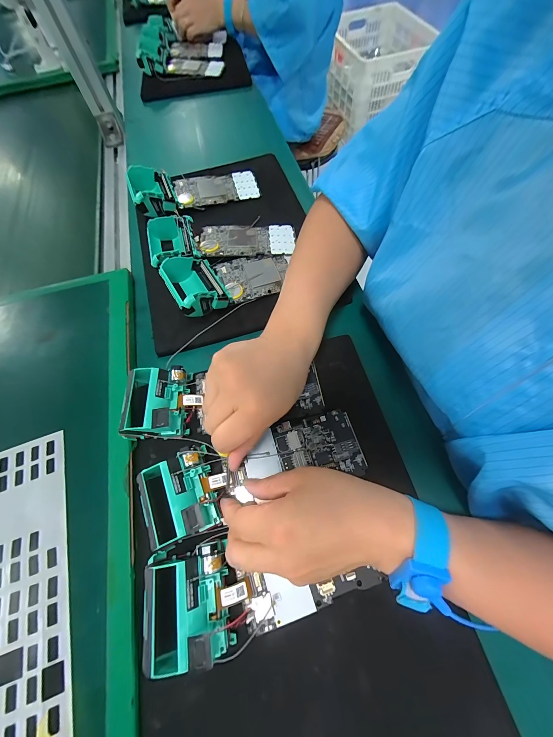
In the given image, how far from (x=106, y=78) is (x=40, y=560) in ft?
3.196

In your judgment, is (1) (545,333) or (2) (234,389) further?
(2) (234,389)

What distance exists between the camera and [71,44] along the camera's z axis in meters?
0.456

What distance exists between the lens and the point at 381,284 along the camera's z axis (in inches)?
10.60

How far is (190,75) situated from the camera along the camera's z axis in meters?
0.610

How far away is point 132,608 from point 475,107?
1.393 feet

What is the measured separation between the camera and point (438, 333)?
210 millimetres

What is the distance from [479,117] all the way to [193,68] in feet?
2.438

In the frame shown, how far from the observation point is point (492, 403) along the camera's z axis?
0.179 m

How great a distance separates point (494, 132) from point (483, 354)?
13.8 centimetres

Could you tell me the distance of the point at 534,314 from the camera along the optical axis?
15.6cm

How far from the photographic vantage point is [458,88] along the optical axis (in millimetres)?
170

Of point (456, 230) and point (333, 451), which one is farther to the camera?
point (333, 451)

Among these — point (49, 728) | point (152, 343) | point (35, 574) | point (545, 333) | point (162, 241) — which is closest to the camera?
point (545, 333)

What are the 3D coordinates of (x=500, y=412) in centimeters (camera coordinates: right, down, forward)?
(14.3, 2.8, 17.6)

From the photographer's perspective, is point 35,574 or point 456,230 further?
point 35,574

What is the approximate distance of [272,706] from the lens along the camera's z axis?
0.646 feet

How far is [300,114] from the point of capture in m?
0.779

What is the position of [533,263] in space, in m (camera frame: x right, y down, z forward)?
(0.144, -0.059, 0.154)

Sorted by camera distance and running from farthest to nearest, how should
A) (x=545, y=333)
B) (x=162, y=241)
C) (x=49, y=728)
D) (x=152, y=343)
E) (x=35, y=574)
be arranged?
(x=162, y=241) → (x=152, y=343) → (x=35, y=574) → (x=49, y=728) → (x=545, y=333)

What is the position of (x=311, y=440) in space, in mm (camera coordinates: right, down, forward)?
(34, 70, 270)

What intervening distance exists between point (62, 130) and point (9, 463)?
125.6 centimetres

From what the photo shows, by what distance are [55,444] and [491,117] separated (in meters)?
0.433
